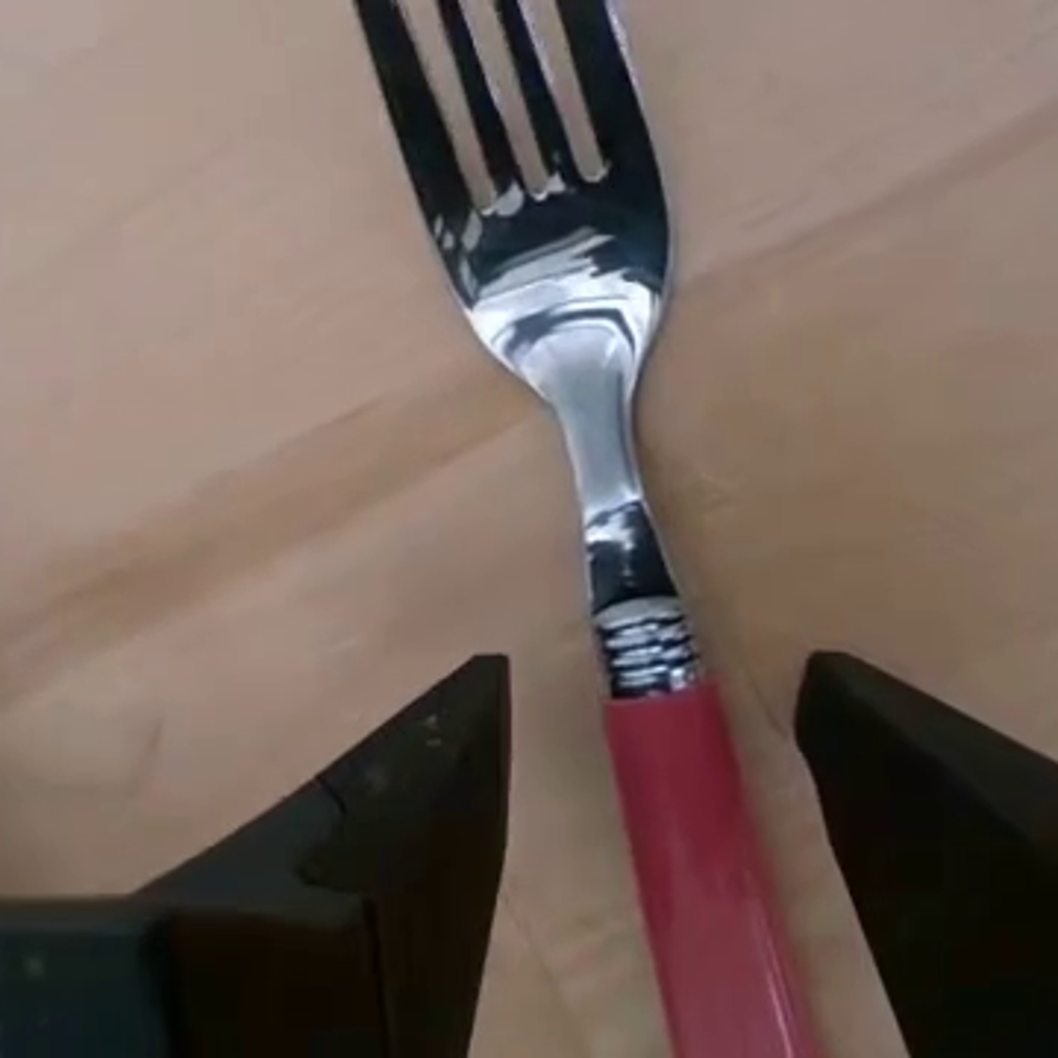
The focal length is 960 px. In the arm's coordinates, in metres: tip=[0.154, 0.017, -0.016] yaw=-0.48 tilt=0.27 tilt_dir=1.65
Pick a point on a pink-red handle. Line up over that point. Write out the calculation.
Pink-red handle: pixel (692, 865)
Where the gripper would land: (663, 703)
Offset right in the image ≈ 0.004 m
Offset up in the image ≈ -0.015 m
Image right, in the arm's axes = (cos(yaw), sin(yaw)) = (cos(-0.48), sin(-0.48)) = (0.887, -0.462)
Image up, in the arm's axes = (-sin(yaw), cos(yaw)) = (0.462, 0.887)
Move = offset right × image right + offset up × image up = 0.004 × (0.887, -0.462) + (-0.015) × (0.462, 0.887) = (-0.003, -0.015) m
Goal = tip + move = (0.154, 0.017) + (-0.003, -0.015) = (0.151, 0.002) m
Length of the move = √((-0.003)² + (-0.015)²) = 0.015 m
Already lined up (within 0.02 m)? 0.015 < 0.02, so yes
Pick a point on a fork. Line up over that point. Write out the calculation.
Fork: pixel (568, 265)
Where the gripper would land: (663, 703)
Offset right in the image ≈ -0.010 m
Offset up in the image ≈ 0.049 m
Image right, in the arm's axes = (cos(yaw), sin(yaw)) = (cos(-0.48), sin(-0.48)) = (0.887, -0.462)
Image up, in the arm's axes = (-sin(yaw), cos(yaw)) = (0.462, 0.887)
Move = offset right × image right + offset up × image up = -0.010 × (0.887, -0.462) + 0.049 × (0.462, 0.887) = (0.014, 0.048) m
Goal = tip + move = (0.154, 0.017) + (0.014, 0.048) = (0.168, 0.065) m
Length of the move = √(0.014² + 0.048²) = 0.050 m
Already lined up (within 0.02 m)? 0.050 ≥ 0.02, so no
